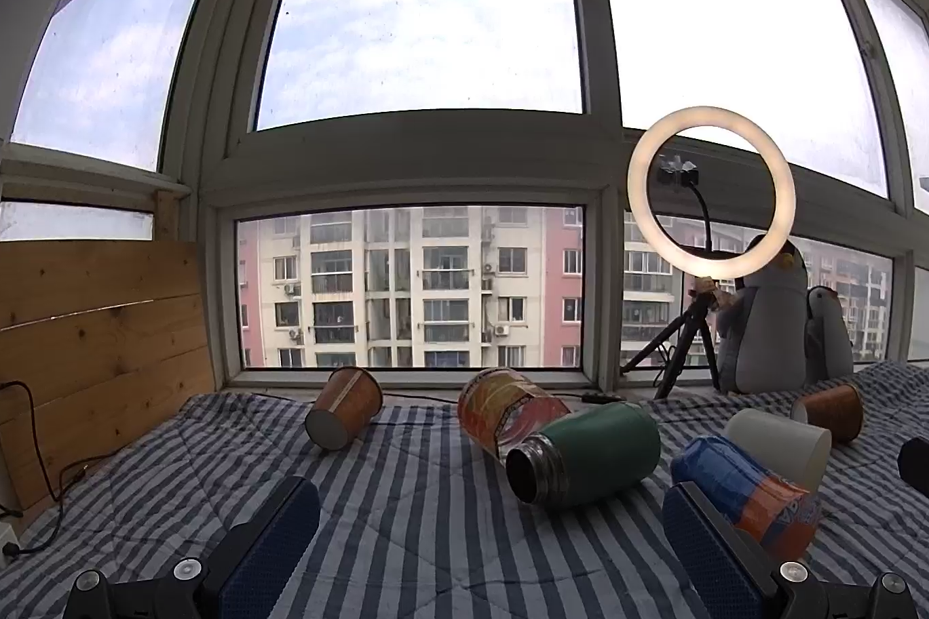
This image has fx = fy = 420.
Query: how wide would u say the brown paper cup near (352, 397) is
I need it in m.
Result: Around 0.061 meters, I'd say.
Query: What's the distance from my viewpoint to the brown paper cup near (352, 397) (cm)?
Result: Around 43.8 centimeters.
